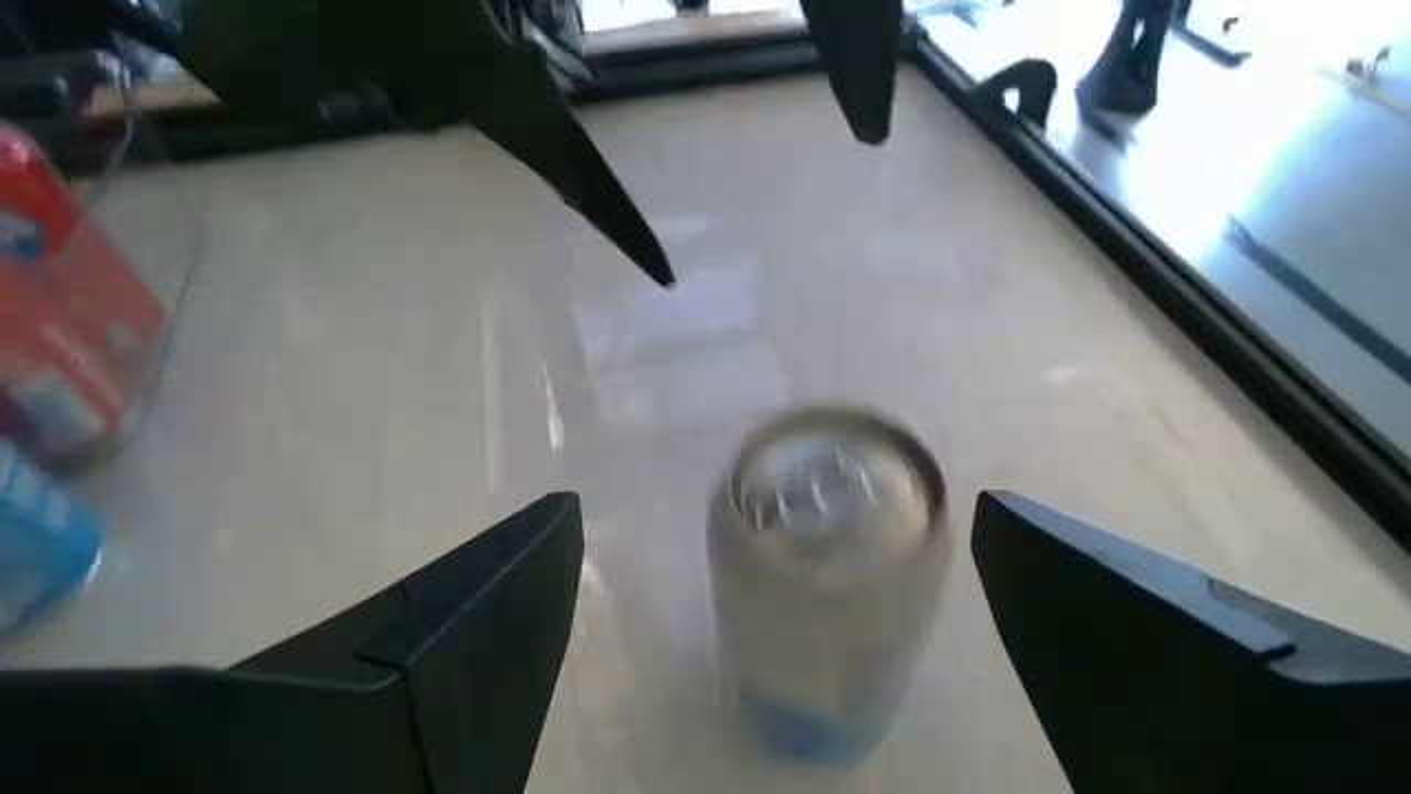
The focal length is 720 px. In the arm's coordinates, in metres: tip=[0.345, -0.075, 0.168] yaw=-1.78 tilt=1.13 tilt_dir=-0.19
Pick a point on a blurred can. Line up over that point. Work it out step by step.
Blurred can: pixel (827, 572)
Spot straight below the gripper: below the image
Gap right in the image ≈ 0.014 m
Gap up in the image ≈ 0.027 m
Image right, in the arm's axes = (cos(yaw), sin(yaw)) = (cos(-1.78), sin(-1.78)) = (-0.208, -0.978)
Image up, in the arm's axes = (-sin(yaw), cos(yaw)) = (0.978, -0.208)
Move = gap right × image right + gap up × image up = 0.014 × (-0.208, -0.978) + 0.027 × (0.978, -0.208) = (0.023, -0.019) m
New position = tip + move = (0.345, -0.075) + (0.023, -0.019) = (0.368, -0.094) m
Distance to move = √(0.023² + (-0.019)²) = 0.030 m
Lined up before moving (within 0.02 m)? 0.030 ≥ 0.02, so no
